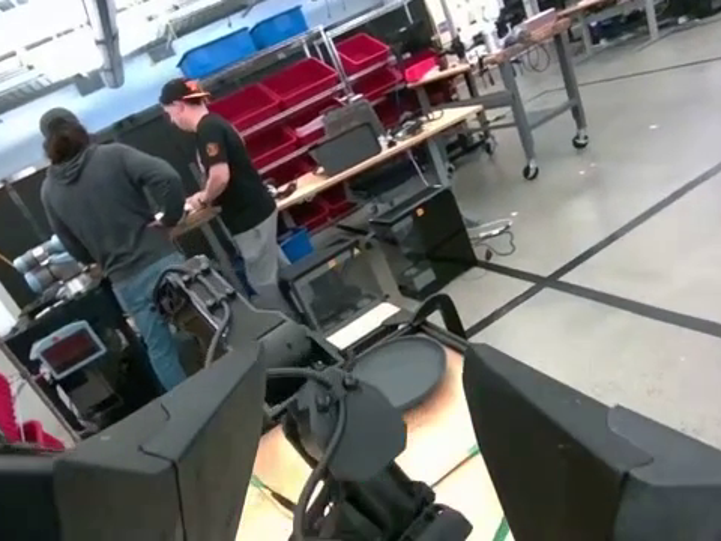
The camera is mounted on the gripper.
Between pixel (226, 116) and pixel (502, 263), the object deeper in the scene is pixel (226, 116).
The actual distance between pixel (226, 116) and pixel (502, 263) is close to 2.27 m.
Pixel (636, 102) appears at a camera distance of 4.51 m.
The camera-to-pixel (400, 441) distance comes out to 0.34 m.
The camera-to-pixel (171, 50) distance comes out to 4.48 m.
